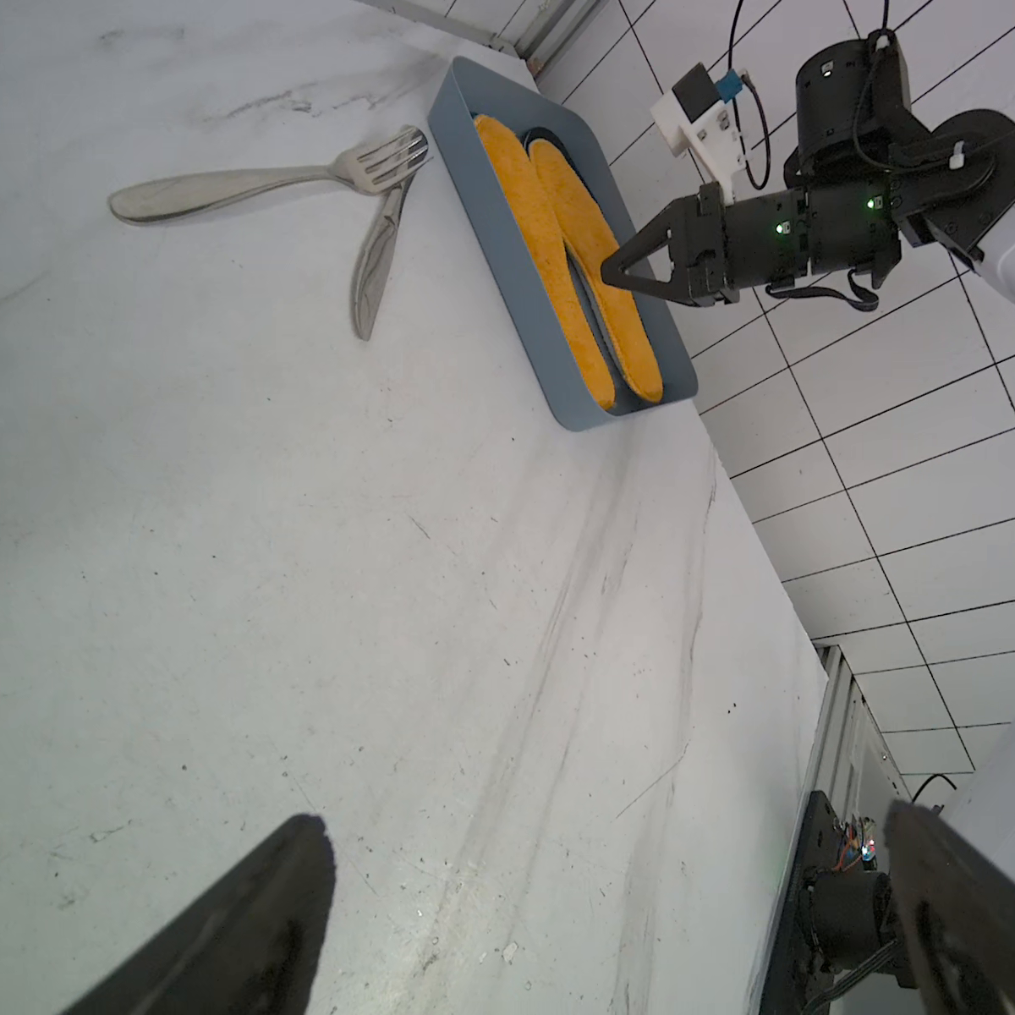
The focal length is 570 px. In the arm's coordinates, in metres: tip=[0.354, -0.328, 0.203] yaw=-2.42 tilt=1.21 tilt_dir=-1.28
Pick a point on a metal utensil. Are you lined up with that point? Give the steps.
Metal utensil: at (371, 167)
Going straight down, the gripper lands at: (212, 859)
Offset right in the image ≈ -0.025 m, ignoring height (the point only appears right of the landing spot because of the viewpoint)
Offset up in the image ≈ 0.355 m
Image right, in the arm's axes = (cos(yaw), sin(yaw)) = (cos(-2.42), sin(-2.42)) = (-0.751, -0.661)
Image up, in the arm's axes = (-sin(yaw), cos(yaw)) = (0.661, -0.751)
Move = offset right × image right + offset up × image up = -0.025 × (-0.751, -0.661) + 0.355 × (0.661, -0.751) = (0.253, -0.250) m
New position = tip + move = (0.354, -0.328) + (0.253, -0.250) = (0.607, -0.578) m
Distance to move = √(0.253² + (-0.250)²) = 0.356 m
Lined up (within 0.02 m)? 0.356 ≥ 0.02, so no
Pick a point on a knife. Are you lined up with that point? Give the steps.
Knife: at (371, 272)
Going straight down, the gripper lands at: (212, 859)
Offset right in the image ≈ -0.007 m, ignoring height (the point only appears right of the landing spot because of the viewpoint)
Offset up in the image ≈ 0.282 m
Image right, in the arm's axes = (cos(yaw), sin(yaw)) = (cos(-2.42), sin(-2.42)) = (-0.751, -0.661)
Image up, in the arm's axes = (-sin(yaw), cos(yaw)) = (0.661, -0.751)
Move = offset right × image right + offset up × image up = -0.007 × (-0.751, -0.661) + 0.282 × (0.661, -0.751) = (0.192, -0.207) m
New position = tip + move = (0.354, -0.328) + (0.192, -0.207) = (0.546, -0.535) m
Distance to move = √(0.192² + (-0.207)²) = 0.282 m
Lined up (within 0.02 m)? 0.282 ≥ 0.02, so no
